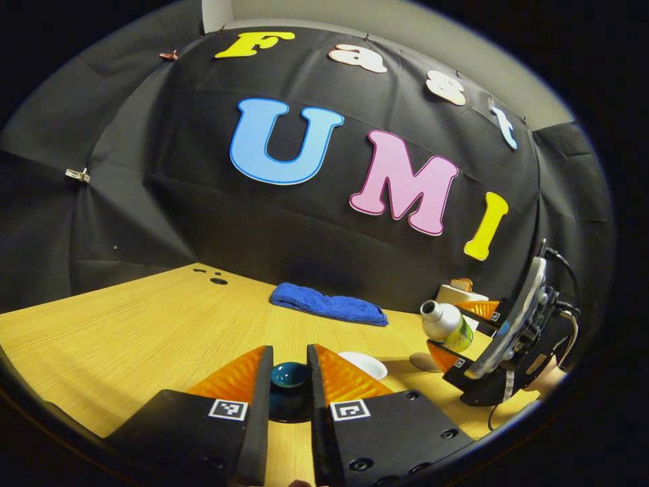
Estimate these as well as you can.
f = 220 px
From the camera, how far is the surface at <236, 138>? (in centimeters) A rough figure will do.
about 59 centimeters
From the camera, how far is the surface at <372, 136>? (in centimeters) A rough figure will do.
about 69 centimeters
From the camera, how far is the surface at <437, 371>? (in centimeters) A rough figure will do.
about 32 centimeters
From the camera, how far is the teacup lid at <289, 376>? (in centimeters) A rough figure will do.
about 10 centimeters
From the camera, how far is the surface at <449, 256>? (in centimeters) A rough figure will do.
about 78 centimeters
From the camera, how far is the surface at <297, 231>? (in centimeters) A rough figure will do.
about 72 centimeters
